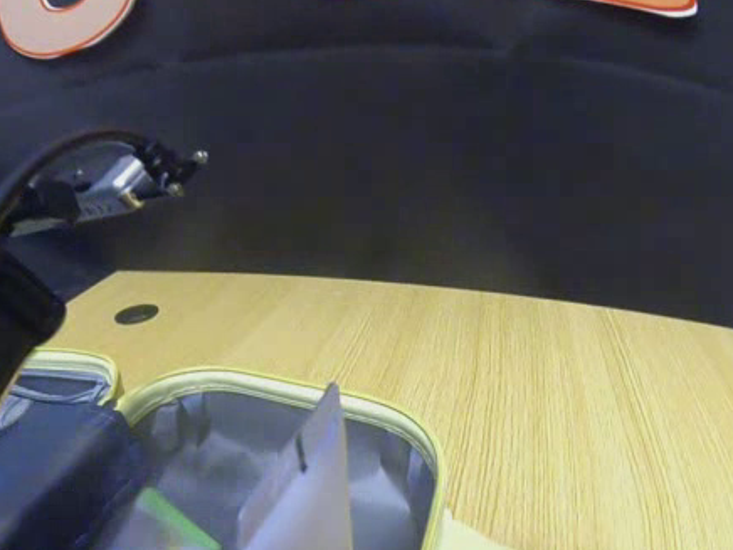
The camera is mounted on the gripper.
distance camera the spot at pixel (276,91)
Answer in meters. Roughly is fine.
0.52

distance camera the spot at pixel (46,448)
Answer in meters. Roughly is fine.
0.27

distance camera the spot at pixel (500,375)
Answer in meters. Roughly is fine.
0.46

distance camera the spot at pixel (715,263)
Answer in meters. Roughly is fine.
0.50

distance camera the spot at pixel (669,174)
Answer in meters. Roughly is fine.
0.47

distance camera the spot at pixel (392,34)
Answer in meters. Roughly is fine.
0.46

